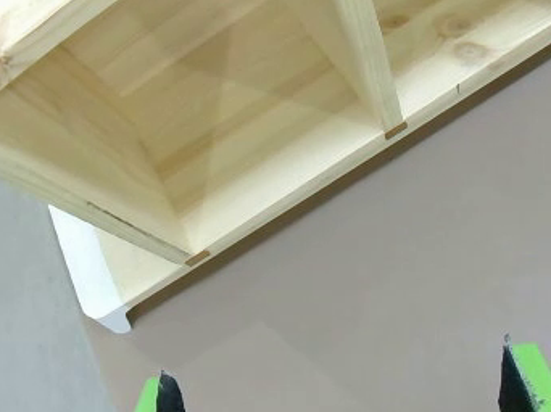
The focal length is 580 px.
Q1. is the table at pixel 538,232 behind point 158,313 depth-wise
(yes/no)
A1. no

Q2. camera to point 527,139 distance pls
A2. The depth is 47.9 centimeters.

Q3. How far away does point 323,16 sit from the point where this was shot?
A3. Maybe 37.1 centimeters.

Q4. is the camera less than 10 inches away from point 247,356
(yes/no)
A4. no

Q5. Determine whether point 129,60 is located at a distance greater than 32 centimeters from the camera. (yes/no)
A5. yes

